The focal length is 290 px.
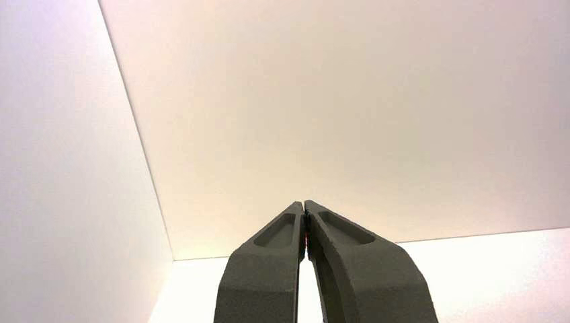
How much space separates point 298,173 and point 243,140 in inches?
5.18

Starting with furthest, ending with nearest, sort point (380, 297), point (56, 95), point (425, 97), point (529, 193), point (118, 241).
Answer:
point (529, 193) > point (425, 97) > point (118, 241) > point (56, 95) > point (380, 297)

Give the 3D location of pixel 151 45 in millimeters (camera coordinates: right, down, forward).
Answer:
(-240, -215, 524)

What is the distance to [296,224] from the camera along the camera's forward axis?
0.107 m

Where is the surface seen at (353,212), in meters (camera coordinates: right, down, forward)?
(0.152, 0.106, 0.636)

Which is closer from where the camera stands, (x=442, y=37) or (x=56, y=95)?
(x=56, y=95)

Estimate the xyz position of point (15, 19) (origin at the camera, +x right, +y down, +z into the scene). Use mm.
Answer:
(-325, -175, 350)

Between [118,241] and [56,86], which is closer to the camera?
[56,86]

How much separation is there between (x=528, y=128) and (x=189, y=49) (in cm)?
67.6

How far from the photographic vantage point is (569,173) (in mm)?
610

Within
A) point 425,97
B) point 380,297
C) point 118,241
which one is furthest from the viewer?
point 425,97

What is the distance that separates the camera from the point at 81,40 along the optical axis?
0.456 metres

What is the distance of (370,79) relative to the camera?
543 millimetres

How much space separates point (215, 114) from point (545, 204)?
73.6cm

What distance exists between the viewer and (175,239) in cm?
66.5

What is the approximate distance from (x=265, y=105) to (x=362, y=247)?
496 millimetres

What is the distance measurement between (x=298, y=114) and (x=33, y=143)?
40.2 centimetres

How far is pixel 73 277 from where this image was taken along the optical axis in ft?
1.297

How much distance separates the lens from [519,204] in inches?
24.95

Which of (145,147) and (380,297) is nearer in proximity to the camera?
(380,297)

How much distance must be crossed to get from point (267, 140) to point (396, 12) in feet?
1.066

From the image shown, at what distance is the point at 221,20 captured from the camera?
20.07 inches

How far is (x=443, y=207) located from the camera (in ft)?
2.080
